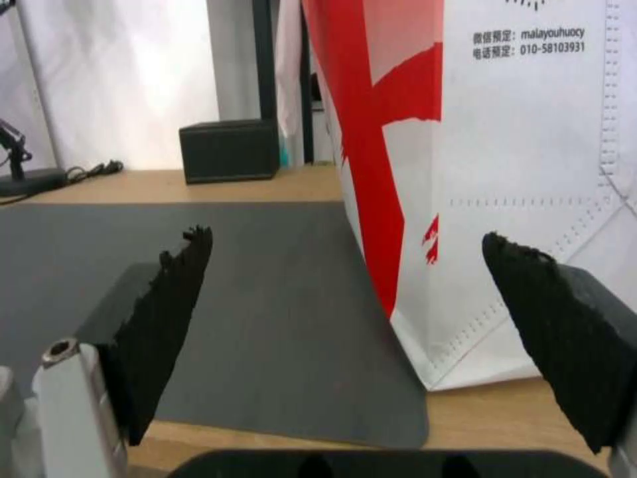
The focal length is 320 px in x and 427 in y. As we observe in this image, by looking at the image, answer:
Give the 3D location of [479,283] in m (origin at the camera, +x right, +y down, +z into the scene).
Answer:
(0.099, 0.022, 0.199)

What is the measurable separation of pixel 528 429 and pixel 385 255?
0.395 feet

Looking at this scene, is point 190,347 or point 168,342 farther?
point 190,347

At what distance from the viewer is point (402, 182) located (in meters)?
0.201

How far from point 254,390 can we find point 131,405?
0.580ft

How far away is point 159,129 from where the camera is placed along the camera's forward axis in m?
0.890

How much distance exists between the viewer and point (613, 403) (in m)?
0.074

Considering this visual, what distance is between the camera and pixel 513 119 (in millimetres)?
176

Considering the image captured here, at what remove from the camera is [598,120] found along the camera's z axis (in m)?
0.174

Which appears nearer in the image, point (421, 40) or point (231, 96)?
point (421, 40)

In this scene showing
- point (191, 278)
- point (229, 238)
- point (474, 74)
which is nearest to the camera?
point (191, 278)

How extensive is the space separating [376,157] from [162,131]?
84.8cm

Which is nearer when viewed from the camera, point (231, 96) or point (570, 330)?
point (570, 330)

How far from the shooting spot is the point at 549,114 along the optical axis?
174 mm

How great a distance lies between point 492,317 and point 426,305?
0.137 feet

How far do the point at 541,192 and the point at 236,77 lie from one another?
0.894 m

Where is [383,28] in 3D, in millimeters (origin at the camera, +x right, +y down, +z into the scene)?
(38, -92, 190)

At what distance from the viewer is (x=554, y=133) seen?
176 mm

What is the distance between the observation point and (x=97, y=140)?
0.935 m

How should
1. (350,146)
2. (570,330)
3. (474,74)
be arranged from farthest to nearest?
1. (350,146)
2. (474,74)
3. (570,330)

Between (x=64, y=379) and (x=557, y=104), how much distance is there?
22.3cm

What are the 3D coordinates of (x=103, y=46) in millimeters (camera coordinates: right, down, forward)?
(-579, -383, 859)

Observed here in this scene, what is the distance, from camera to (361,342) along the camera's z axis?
10.93 inches
